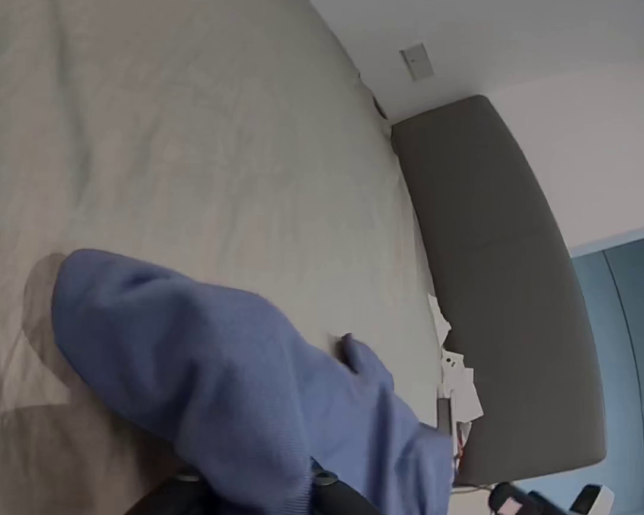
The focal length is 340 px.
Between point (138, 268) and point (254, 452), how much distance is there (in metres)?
0.069

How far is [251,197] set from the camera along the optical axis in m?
0.225

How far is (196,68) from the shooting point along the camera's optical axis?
211 mm

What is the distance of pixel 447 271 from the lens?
3.731 feet

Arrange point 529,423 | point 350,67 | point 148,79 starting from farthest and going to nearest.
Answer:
1. point 350,67
2. point 529,423
3. point 148,79

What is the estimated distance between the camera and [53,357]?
0.081 meters

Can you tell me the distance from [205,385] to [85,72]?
154mm

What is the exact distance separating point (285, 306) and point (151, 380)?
0.139m

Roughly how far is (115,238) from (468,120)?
1557 mm

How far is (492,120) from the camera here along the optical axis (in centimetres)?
129.4

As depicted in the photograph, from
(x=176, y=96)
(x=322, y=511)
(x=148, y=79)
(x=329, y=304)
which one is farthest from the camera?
(x=329, y=304)

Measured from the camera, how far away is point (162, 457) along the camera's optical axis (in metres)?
0.105

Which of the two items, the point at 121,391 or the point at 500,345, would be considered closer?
the point at 121,391

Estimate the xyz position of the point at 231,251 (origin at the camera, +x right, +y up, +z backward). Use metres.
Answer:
(-0.051, 0.004, -0.187)

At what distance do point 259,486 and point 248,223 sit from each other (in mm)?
164

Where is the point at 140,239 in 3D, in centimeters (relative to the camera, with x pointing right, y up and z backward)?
(-7.6, 0.9, -13.0)

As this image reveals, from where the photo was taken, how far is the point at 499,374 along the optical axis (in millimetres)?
916

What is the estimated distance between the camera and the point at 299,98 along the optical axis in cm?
40.8

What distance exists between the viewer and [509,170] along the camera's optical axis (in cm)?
117.3

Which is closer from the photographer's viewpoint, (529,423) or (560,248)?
(529,423)

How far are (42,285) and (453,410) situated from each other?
0.834 metres

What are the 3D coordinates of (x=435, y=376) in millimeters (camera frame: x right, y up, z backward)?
(290, -284, -781)
